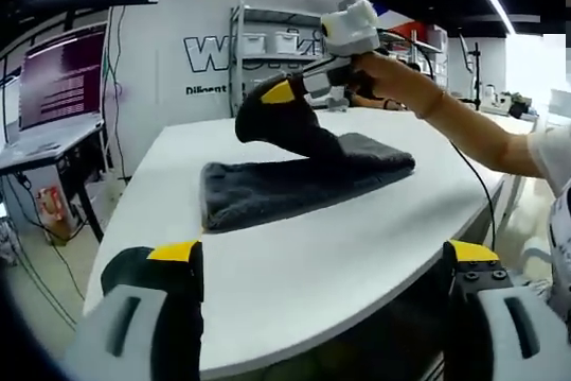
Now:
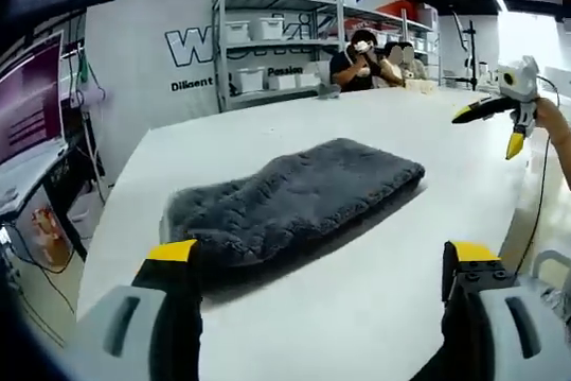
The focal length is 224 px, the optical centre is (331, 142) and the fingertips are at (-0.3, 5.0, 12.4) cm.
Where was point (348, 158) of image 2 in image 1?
[353, 146]
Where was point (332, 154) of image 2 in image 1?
[341, 142]
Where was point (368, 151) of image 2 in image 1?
[370, 143]
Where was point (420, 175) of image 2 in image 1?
[411, 164]
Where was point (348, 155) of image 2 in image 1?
[353, 144]
